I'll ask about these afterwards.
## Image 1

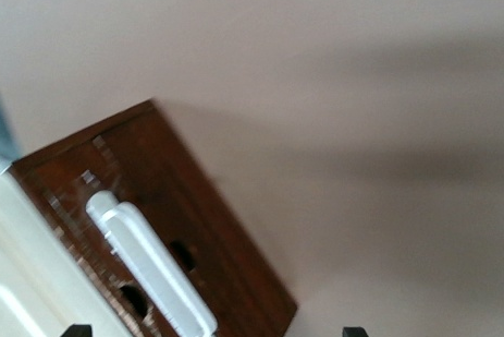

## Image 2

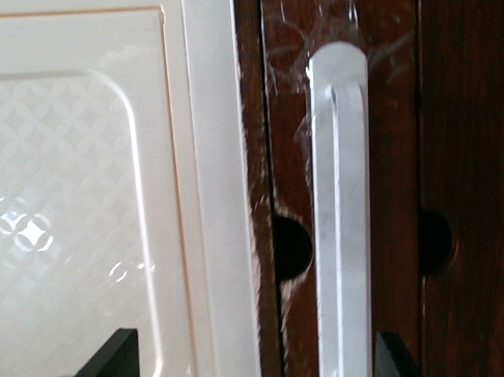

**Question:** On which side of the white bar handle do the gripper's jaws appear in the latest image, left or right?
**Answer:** left

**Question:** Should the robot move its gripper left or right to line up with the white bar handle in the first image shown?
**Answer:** left

